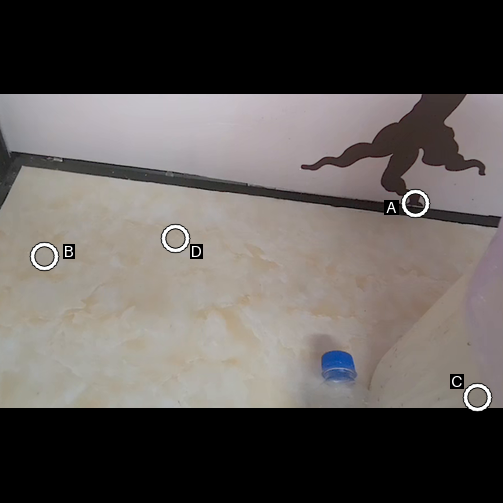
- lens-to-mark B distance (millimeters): 414
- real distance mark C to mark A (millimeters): 407
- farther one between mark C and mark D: mark D
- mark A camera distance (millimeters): 635
